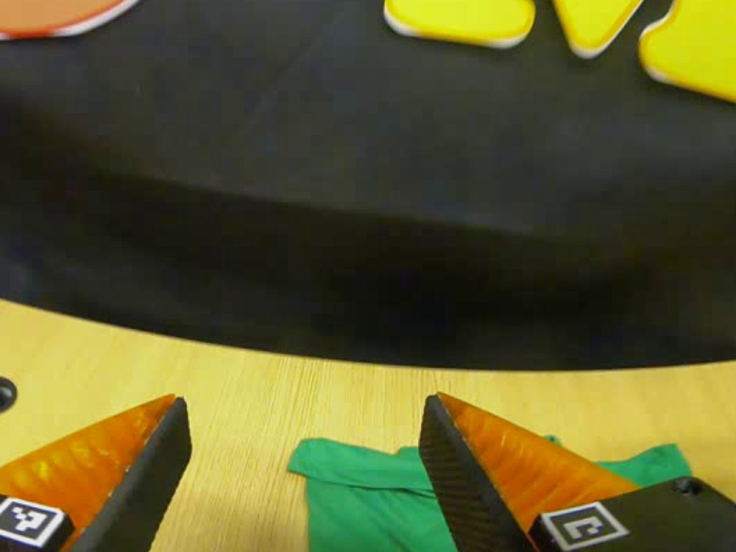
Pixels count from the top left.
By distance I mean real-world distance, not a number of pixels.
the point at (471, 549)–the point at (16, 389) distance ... 0.396 m
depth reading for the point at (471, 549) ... 0.095 m
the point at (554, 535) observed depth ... 0.071 m
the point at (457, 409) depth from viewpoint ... 0.141 m
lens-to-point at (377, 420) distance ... 0.399 m
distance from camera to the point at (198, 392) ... 0.374 m
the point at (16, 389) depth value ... 0.296 m
